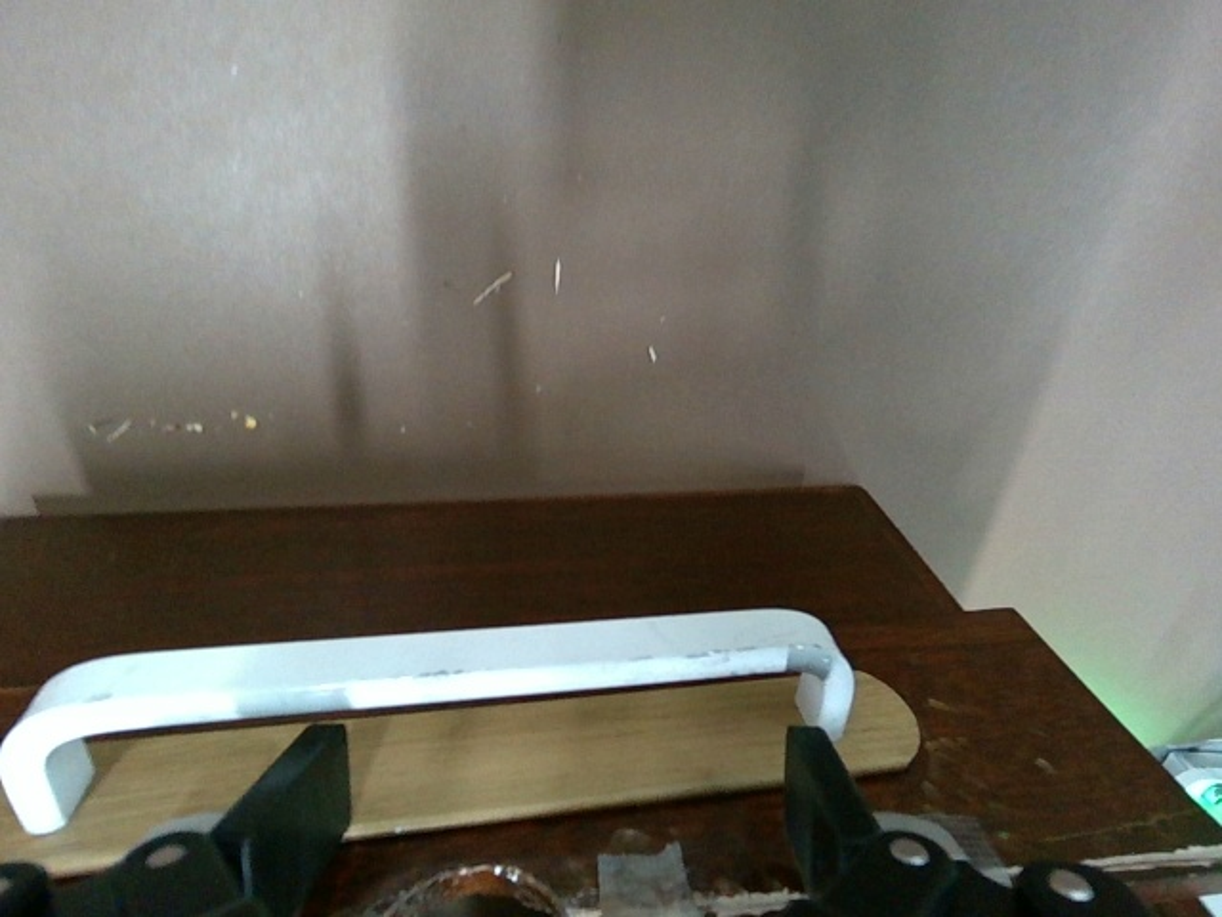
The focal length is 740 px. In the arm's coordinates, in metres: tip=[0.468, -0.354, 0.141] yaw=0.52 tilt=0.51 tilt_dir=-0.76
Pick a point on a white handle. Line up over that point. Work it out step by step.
White handle: pixel (428, 660)
Spot straight below the gripper: (526, 419)
Error right in the picture ~ -0.027 m
Error up in the picture ~ 0.028 m, ignoring height (the point only appears below the landing spot because of the viewpoint)
Picture right, in the arm's axes = (cos(yaw), sin(yaw)) = (cos(0.52), sin(0.52)) = (0.868, 0.497)
Picture up, in the arm's axes = (-sin(yaw), cos(yaw)) = (-0.497, 0.868)
Move = error right * picture right + error up * picture up = -0.027 * (0.868, 0.497) + 0.028 * (-0.497, 0.868) = (-0.037, 0.011) m
Target = tip + move = (0.468, -0.354) + (-0.037, 0.011) = (0.431, -0.343) m
Length of the move = sqrt((-0.037)**2 + 0.011**2) = 0.039 m
Already lined up (within 0.02 m)? 0.039 >= 0.02, so no
